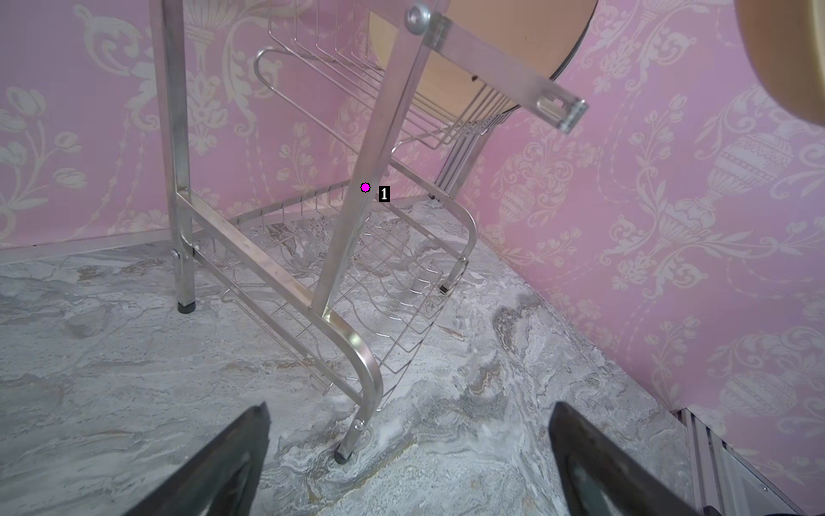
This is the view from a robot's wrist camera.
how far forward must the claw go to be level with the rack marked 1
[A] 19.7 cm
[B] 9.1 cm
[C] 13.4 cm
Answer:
B
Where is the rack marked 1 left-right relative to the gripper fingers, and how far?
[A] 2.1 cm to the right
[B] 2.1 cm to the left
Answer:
B
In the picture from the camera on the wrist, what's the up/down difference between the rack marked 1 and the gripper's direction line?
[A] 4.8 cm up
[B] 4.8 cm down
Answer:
A
